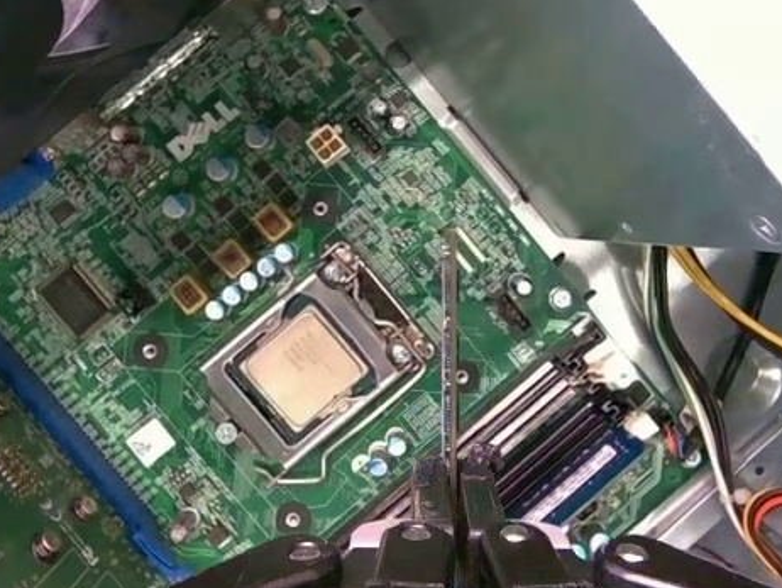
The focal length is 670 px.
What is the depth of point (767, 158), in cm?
9.2
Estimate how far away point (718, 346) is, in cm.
24.6
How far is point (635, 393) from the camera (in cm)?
21.5
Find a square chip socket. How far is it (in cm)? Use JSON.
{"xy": [308, 366], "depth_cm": 22.3}
